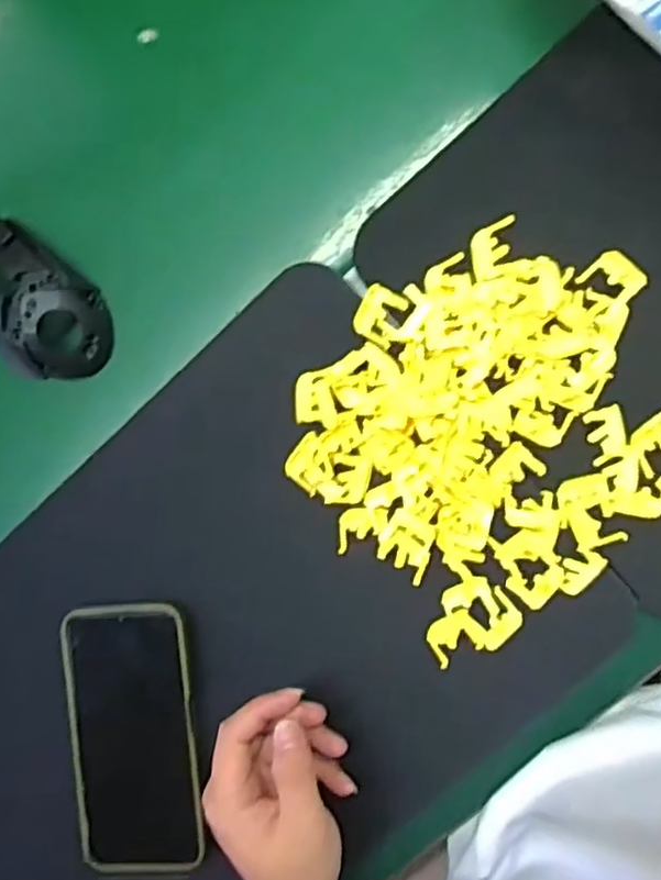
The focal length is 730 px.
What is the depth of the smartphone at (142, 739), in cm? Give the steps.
Edge pixels: (120, 604), (145, 873)
True size parallel to the image plane ≈ 16.9 cm
Size in the image = √((145 − 120)² + (873 − 604)²) = 270 px
Depth = focal length × true size ÷ size in the image = 730 × 16.9 ÷ 270 = 45.7 cm
